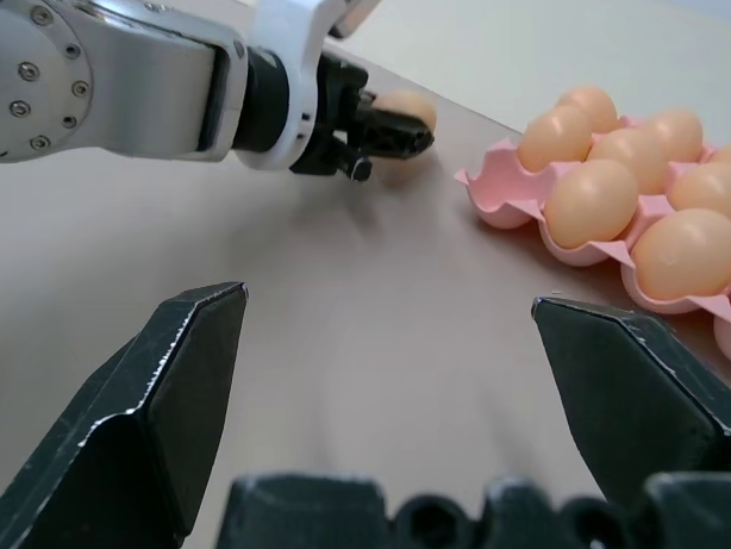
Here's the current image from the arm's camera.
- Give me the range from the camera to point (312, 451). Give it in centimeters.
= 18.3
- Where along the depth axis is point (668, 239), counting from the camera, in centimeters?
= 21.5
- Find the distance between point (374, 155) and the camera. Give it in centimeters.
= 26.8
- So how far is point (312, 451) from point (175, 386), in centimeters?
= 13.1
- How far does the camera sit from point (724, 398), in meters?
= 0.062
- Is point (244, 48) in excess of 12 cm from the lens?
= yes
